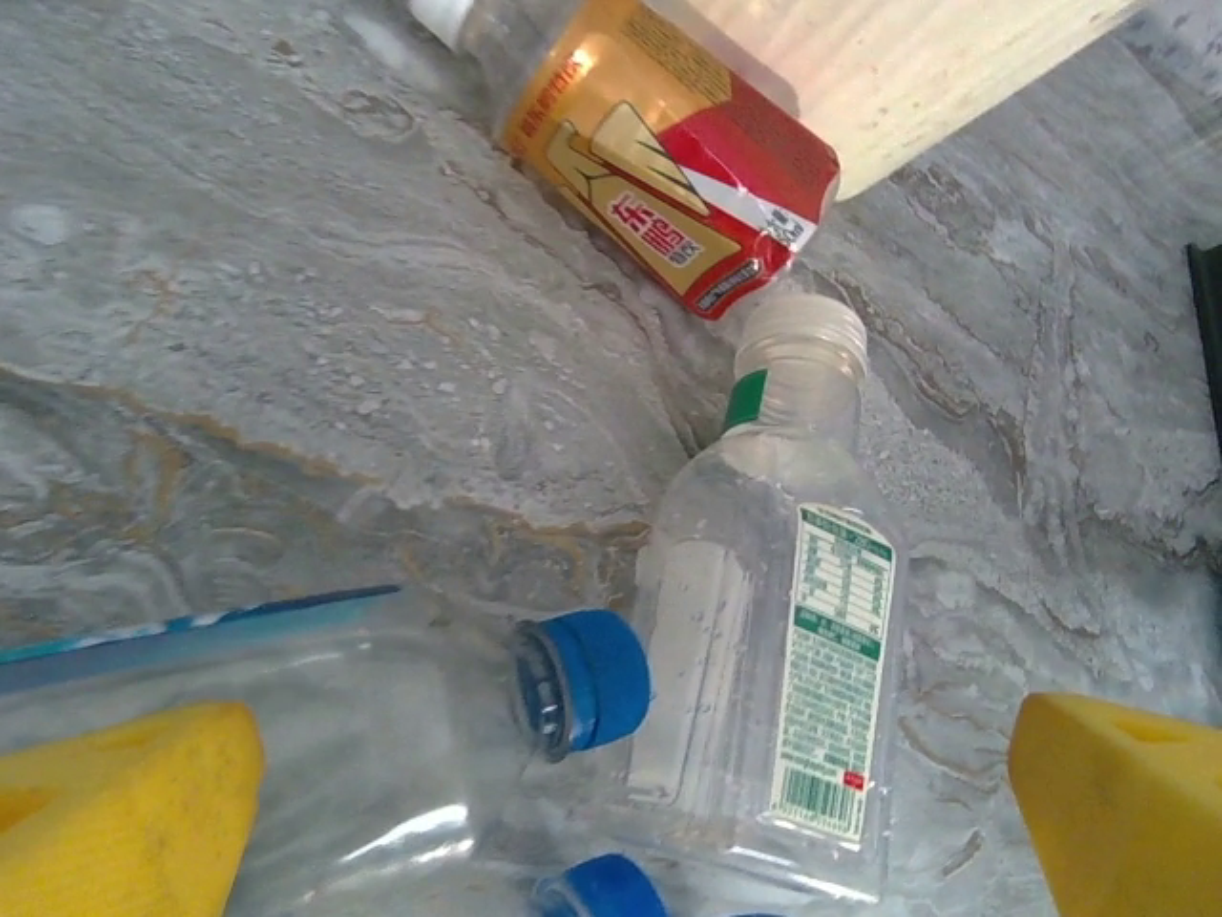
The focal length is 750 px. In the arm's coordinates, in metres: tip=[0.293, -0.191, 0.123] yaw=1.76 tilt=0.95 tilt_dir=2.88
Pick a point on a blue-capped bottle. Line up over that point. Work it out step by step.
Blue-capped bottle: pixel (573, 679)
Spot straight below the gripper: (406, 746)
Gap right in the picture: about 0.023 m
Gap up in the picture: about 0.014 m
Picture right, in the arm's axes = (cos(yaw), sin(yaw)) = (cos(1.76), sin(1.76)) = (-0.188, 0.982)
Picture up, in the arm's axes = (-sin(yaw), cos(yaw)) = (-0.982, -0.188)
Move = gap right * picture right + gap up * picture up = 0.023 * (-0.188, 0.982) + 0.014 * (-0.982, -0.188) = (-0.018, 0.020) m
Target = tip + move = (0.293, -0.191) + (-0.018, 0.020) = (0.275, -0.171) m
Length of the move = sqrt((-0.018)^2 + 0.020^2) = 0.027 m
Lined up already (within 0.02 m)? 0.027 >= 0.02, so no
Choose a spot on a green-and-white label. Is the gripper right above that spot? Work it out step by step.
Green-and-white label: pixel (833, 679)
Spot straight below the gripper: (406, 746)
Gap right in the picture: about 0.078 m
Gap up in the picture: about 0.015 m
Picture right, in the arm's axes = (cos(yaw), sin(yaw)) = (cos(1.76), sin(1.76)) = (-0.188, 0.982)
Picture up, in the arm's axes = (-sin(yaw), cos(yaw)) = (-0.982, -0.188)
Move = gap right * picture right + gap up * picture up = 0.078 * (-0.188, 0.982) + 0.015 * (-0.982, -0.188) = (-0.029, 0.074) m
Target = tip + move = (0.293, -0.191) + (-0.029, 0.074) = (0.264, -0.117) m
Length of the move = sqrt((-0.029)^2 + 0.074^2) = 0.079 m
Lined up (within 0.02 m)? 0.079 >= 0.02, so no
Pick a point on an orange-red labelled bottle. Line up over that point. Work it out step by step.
Orange-red labelled bottle: pixel (659, 182)
Spot straight below the gripper: (406, 746)
Gap right in the picture: about 0.043 m
Gap up in the picture: about 0.150 m
Picture right, in the arm's axes = (cos(yaw), sin(yaw)) = (cos(1.76), sin(1.76)) = (-0.188, 0.982)
Picture up, in the arm's axes = (-sin(yaw), cos(yaw)) = (-0.982, -0.188)
Move = gap right * picture right + gap up * picture up = 0.043 * (-0.188, 0.982) + 0.150 * (-0.982, -0.188) = (-0.155, 0.014) m
Target = tip + move = (0.293, -0.191) + (-0.155, 0.014) = (0.138, -0.177) m
Length of the move = sqrt((-0.155)^2 + 0.014^2) = 0.156 m
Lined up already (within 0.02 m)? 0.156 >= 0.02, so no
